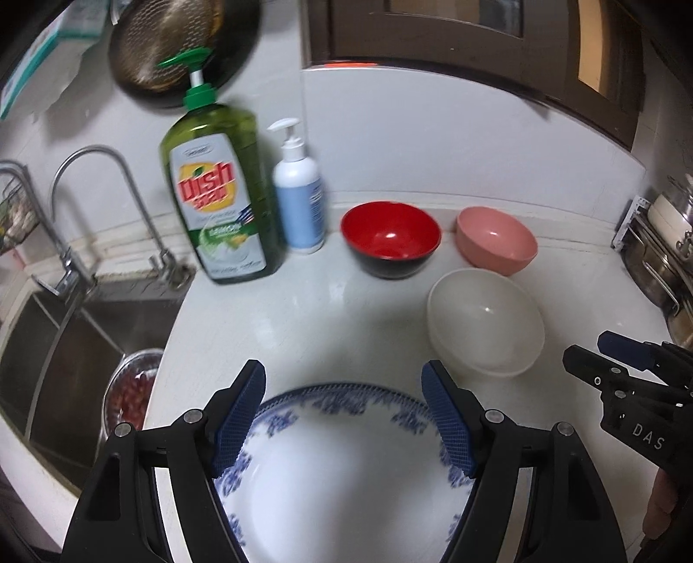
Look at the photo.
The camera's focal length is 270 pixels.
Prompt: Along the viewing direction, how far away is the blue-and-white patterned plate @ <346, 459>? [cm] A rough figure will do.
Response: around 19 centimetres

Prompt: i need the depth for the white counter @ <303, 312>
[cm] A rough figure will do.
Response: around 30 centimetres

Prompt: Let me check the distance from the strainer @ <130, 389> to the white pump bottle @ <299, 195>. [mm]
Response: around 446 millimetres

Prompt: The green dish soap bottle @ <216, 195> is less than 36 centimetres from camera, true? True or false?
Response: true

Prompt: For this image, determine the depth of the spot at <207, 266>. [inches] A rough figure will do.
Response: around 12 inches

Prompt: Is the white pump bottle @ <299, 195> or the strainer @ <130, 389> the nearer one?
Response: the white pump bottle

